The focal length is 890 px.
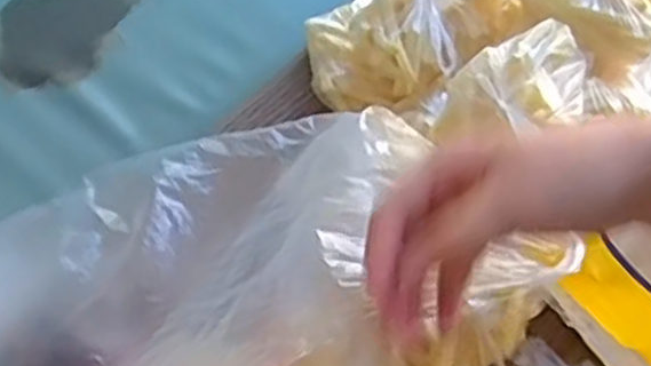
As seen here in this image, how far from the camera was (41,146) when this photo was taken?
42.71 inches

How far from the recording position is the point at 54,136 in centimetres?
108.9

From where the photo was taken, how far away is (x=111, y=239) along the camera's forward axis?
0.579 m

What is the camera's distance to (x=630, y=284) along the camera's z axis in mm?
513

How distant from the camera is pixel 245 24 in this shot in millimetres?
1151

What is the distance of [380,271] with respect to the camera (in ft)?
1.197

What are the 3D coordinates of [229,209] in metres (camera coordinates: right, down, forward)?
(-0.061, 0.016, 0.577)

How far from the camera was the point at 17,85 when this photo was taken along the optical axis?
1117 mm

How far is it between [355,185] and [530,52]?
0.640 ft

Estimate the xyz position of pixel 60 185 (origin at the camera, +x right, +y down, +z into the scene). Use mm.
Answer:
(-312, 1, 1072)

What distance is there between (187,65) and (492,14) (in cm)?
52.5

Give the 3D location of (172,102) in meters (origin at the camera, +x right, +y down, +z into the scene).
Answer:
(-0.187, -0.101, 1.098)

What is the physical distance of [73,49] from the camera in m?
1.135

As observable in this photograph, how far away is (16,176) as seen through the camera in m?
1.072
